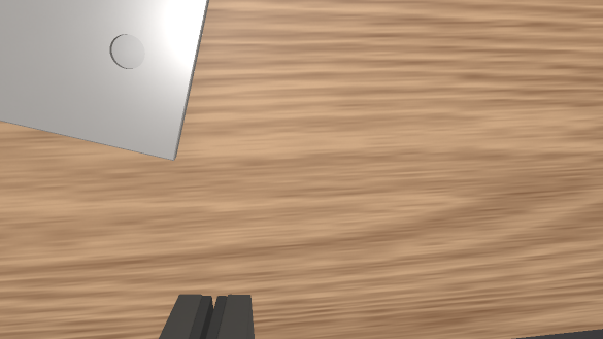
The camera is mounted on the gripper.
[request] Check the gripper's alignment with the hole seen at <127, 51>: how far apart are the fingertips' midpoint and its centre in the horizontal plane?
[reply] 0.071 m
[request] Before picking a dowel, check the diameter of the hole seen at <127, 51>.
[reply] 0.014 m
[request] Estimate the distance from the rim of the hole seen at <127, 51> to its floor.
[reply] 0.003 m
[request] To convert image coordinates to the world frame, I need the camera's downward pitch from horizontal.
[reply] 74 deg
